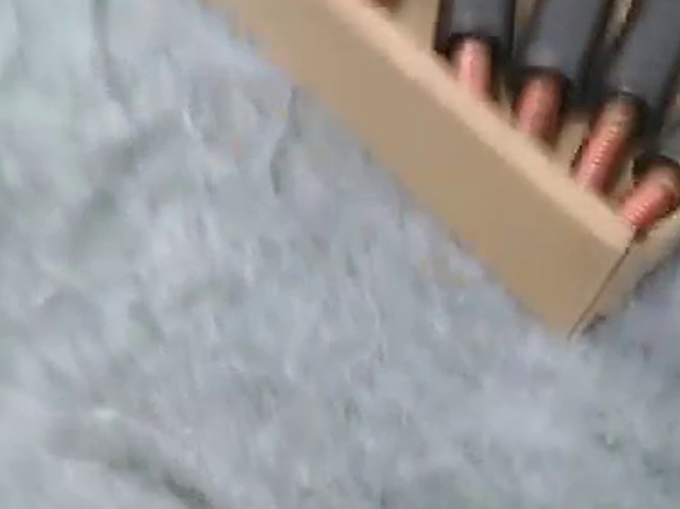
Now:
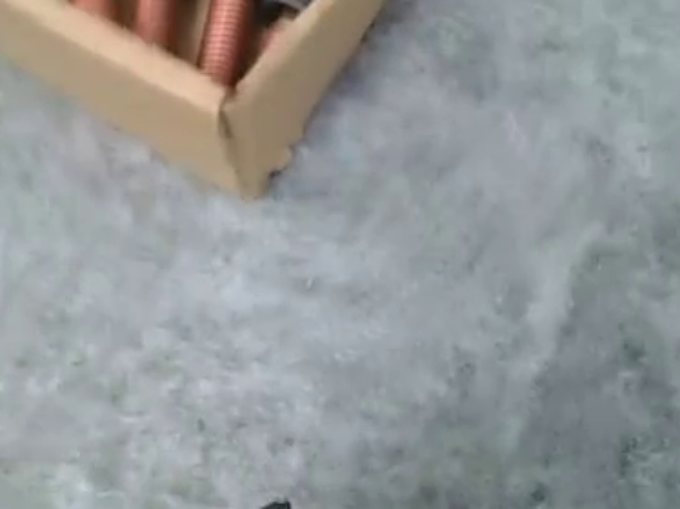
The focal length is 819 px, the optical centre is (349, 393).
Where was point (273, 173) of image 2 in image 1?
[600, 318]
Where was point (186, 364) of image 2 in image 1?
[466, 491]
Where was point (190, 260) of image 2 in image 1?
[492, 385]
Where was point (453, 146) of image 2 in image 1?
out of view
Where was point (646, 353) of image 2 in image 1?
out of view
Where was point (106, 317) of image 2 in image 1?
[395, 419]
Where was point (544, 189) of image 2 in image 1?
out of view
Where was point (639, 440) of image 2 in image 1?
out of view
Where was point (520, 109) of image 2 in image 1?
out of view
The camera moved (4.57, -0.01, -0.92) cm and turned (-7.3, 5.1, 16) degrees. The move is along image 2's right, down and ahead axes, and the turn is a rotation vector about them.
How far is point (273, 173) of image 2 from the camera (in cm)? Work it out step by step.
In image 1: (600, 318)
Lens distortion: small
Without the rotation = (600, 318) rotated by (7.3, -5.1, -16) degrees = (483, 158)
Shift in x = 483 − 273 = 210 px
Pixels from centre = 483 − 349 = 134 px
Depth = (focal length × move right − pixels from centre × move ahead) ÷ shift = (819 × 4.57 − 134 × (-0.92)) ÷ 210 = (3742.83 − (-123.28)) ÷ 210 = 3866.11 ÷ 210 = 18.4 cm
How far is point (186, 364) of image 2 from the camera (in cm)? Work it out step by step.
In image 1: (466, 491)
Lens distortion: small
Without the rotation = (466, 491) rotated by (7.3, -5.1, -16) degrees = (401, 362)
Shift in x = 401 − 186 = 215 px
Pixels from centre = 401 − 349 = 52 px
Depth = (focal length × move right − pixels from centre × move ahead) ÷ shift = (819 × 4.57 − 52 × (-0.92)) ÷ 215 = (3742.83 − (-47.84)) ÷ 215 = 3790.67 ÷ 215 = 17.6 cm
